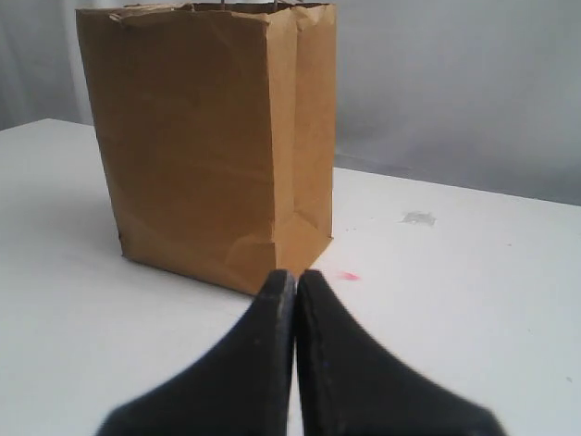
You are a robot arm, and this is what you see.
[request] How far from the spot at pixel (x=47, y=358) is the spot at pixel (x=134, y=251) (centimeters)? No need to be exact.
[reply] The estimated distance from the spot at pixel (x=47, y=358) to the spot at pixel (x=134, y=251) is 15 cm.
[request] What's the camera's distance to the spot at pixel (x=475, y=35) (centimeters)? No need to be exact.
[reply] The range from the camera to the spot at pixel (x=475, y=35) is 71 cm.
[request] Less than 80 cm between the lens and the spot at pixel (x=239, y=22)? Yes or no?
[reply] yes
